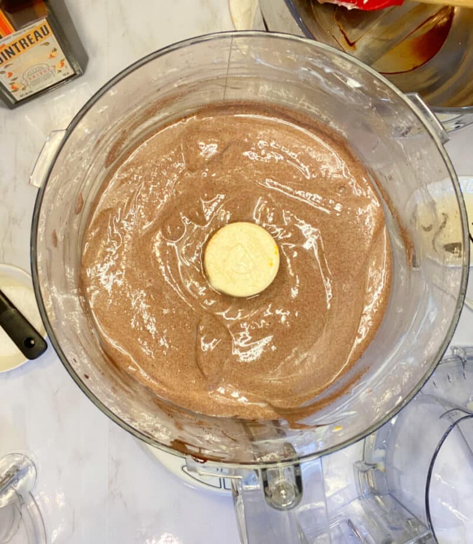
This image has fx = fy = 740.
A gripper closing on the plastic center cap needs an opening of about 0.041 meters.
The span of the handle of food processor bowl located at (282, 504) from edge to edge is 0.041 meters.
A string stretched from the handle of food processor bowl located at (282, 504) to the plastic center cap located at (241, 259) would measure 0.128 meters.
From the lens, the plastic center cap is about 0.396 meters away.
